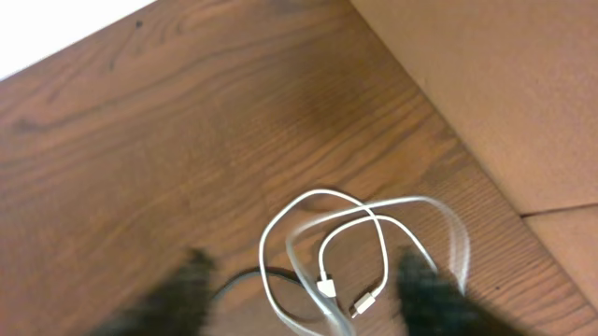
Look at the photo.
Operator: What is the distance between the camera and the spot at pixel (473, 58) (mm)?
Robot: 223 mm
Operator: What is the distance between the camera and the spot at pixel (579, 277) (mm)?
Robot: 241 mm
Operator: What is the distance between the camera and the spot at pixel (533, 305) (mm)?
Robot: 246 mm
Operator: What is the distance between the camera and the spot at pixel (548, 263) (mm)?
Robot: 253 mm
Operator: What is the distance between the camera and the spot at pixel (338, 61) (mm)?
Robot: 320 mm
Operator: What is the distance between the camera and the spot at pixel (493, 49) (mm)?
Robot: 202 mm
